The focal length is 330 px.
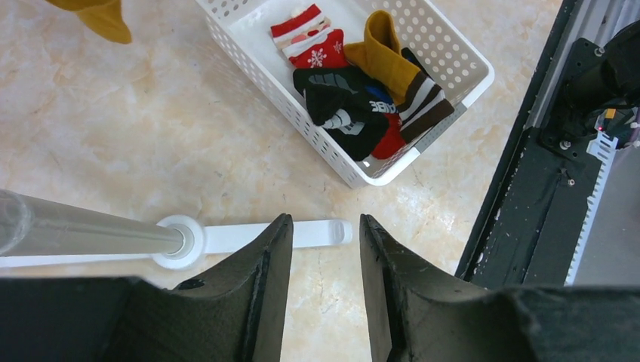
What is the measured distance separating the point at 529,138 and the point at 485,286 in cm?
21.7

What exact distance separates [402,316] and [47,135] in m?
0.449

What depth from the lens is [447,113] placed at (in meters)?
0.341

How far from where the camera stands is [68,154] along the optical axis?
0.362 m

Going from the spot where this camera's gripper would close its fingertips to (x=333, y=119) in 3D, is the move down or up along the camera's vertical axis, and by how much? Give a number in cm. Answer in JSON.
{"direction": "up", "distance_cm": 8.2}

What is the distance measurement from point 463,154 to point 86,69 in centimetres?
48.4

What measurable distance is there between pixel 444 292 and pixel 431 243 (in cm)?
36.1

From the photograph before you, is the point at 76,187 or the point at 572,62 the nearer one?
the point at 76,187

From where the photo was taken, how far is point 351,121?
1.180 ft

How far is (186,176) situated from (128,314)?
14.72 inches

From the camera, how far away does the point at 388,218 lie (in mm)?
404

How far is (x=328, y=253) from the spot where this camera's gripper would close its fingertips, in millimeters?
245

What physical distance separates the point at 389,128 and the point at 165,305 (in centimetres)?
38.9

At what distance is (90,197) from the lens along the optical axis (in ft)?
1.170

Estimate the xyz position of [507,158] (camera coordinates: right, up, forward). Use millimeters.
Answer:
(252, 31, 448)

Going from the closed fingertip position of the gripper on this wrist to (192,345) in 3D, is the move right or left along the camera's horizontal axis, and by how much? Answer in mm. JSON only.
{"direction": "left", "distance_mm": 19}

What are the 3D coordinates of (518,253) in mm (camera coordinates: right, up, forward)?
(250, -93, 417)

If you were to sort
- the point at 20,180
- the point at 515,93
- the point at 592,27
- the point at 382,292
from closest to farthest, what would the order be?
1. the point at 382,292
2. the point at 20,180
3. the point at 515,93
4. the point at 592,27

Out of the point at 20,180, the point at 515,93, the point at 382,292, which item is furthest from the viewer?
the point at 515,93

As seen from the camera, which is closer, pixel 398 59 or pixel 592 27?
pixel 398 59

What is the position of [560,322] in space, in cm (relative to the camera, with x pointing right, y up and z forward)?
(2.2, -1.3, 3.0)

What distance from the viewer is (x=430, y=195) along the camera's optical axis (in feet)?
1.373

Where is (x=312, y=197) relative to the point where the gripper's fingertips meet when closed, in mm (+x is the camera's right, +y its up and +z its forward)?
(-16, -1, 245)

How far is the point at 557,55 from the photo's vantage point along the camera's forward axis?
1.621 feet

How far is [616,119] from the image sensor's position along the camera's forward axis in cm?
48.1

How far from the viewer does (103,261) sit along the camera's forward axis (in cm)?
33.5

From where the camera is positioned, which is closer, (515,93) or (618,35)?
(618,35)
